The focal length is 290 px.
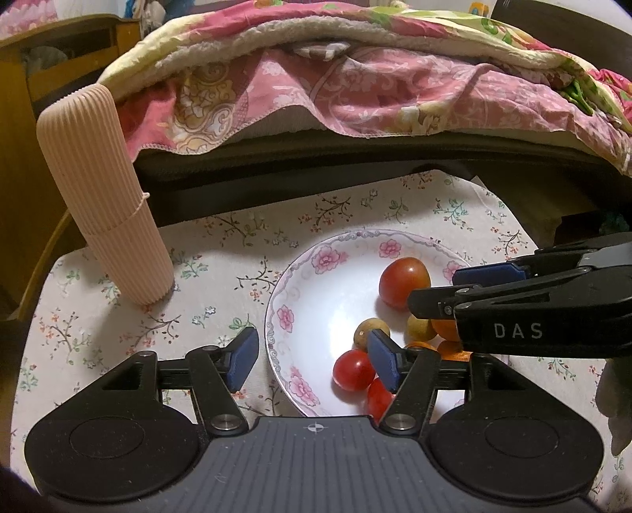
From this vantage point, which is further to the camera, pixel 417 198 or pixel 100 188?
pixel 417 198

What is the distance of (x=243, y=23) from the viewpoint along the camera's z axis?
19.3 centimetres

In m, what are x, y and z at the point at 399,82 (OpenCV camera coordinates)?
(0.089, -0.190, 0.253)

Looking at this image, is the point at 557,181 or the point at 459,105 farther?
the point at 557,181

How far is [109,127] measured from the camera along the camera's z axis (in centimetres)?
13.2

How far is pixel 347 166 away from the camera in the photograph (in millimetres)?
294

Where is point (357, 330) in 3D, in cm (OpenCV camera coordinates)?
(3.0, 4.5, 20.1)

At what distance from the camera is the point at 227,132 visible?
0.224m

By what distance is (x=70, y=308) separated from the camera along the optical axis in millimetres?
220

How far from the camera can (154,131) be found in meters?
0.201

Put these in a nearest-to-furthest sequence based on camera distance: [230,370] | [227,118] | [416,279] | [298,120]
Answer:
[230,370] → [416,279] → [227,118] → [298,120]

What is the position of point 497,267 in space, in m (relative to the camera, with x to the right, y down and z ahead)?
(0.115, 0.001, 0.161)

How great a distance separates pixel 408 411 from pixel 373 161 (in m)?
0.281

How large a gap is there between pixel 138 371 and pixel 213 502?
5.7cm

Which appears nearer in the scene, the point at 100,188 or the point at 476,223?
the point at 100,188

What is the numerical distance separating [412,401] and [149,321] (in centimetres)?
23.1

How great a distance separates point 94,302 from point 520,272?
1.154 feet

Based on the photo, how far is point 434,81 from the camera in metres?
0.266

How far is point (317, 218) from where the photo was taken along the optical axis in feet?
1.009

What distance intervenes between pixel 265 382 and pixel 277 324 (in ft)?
0.144

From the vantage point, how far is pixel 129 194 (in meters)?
0.167

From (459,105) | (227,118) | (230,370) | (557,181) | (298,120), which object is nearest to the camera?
(230,370)

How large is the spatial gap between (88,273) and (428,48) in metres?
0.477
